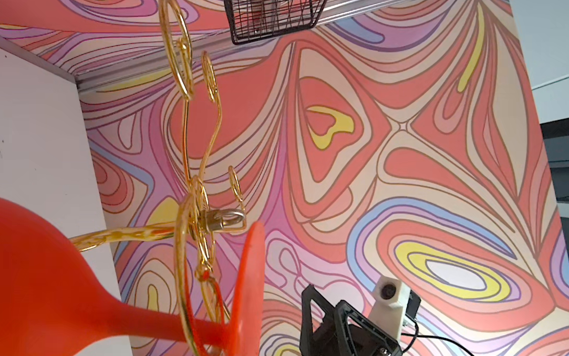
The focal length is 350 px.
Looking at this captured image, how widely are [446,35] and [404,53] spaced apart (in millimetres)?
90

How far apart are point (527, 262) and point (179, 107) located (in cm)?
79.9

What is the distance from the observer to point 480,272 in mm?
824

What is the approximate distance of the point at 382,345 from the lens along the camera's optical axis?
393mm

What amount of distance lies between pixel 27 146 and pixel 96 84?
0.314 meters

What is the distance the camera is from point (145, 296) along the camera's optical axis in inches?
30.85

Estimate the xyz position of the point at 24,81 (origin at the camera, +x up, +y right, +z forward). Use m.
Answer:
(0.155, -0.441, 0.533)

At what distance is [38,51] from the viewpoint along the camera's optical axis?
59.8 centimetres

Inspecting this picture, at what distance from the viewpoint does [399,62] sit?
826 mm

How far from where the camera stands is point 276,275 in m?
0.800

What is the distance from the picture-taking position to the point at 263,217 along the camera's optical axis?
2.625 feet

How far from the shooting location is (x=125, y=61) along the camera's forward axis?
2.497 ft

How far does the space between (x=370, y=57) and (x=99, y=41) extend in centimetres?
57.0

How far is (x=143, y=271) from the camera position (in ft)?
2.574

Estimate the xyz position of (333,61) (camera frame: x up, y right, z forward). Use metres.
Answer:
(0.236, 0.099, 0.819)

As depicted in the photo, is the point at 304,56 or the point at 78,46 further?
the point at 304,56

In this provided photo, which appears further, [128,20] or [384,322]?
[128,20]

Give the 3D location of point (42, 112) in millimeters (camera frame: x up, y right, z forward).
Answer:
(110, -433, 565)

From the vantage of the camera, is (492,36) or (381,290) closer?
(381,290)

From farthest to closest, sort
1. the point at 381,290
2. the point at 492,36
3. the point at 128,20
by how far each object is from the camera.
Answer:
the point at 492,36 → the point at 128,20 → the point at 381,290

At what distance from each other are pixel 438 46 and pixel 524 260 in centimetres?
45.1

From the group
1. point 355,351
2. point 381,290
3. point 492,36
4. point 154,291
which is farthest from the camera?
point 492,36

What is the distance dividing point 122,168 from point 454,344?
31.64 inches
